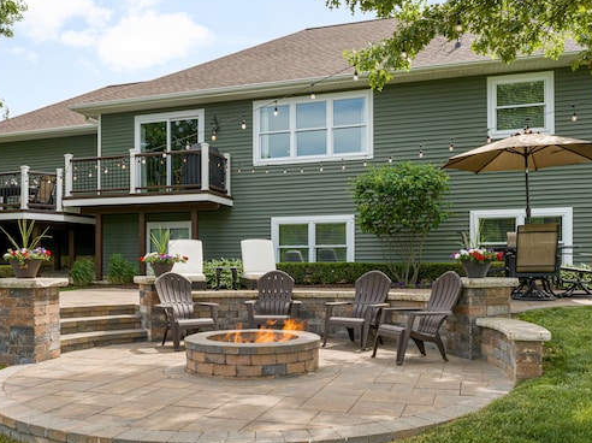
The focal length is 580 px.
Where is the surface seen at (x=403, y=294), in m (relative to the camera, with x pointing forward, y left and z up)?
(8.10, -1.48, -1.00)

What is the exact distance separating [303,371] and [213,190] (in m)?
8.77

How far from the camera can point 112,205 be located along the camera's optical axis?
47.9 ft

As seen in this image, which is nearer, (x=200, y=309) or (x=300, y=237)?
(x=200, y=309)

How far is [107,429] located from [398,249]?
10.3 metres

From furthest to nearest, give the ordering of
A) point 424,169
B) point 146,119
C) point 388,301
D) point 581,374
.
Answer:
point 146,119 > point 424,169 > point 388,301 > point 581,374

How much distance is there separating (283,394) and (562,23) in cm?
627

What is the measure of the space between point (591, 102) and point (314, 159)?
6.27 metres

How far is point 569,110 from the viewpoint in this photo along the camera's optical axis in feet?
41.6

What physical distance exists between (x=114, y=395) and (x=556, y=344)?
4.34 meters

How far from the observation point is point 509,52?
8.44m

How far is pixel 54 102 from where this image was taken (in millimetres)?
21241

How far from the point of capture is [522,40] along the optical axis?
8453mm

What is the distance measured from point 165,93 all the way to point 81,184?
11.0 feet

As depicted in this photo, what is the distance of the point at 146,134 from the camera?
629 inches

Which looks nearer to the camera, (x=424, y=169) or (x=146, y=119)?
(x=424, y=169)

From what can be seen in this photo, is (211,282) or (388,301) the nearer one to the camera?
(388,301)

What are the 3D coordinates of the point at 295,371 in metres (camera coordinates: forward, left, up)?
(5.89, 0.01, -1.50)

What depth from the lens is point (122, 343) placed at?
8.20 meters

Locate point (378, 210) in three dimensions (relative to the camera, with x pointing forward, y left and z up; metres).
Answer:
(12.61, -1.78, 0.25)

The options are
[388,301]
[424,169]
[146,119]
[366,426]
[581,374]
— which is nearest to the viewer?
[366,426]

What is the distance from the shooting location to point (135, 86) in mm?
16737

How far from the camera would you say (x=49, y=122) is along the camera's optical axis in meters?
18.4
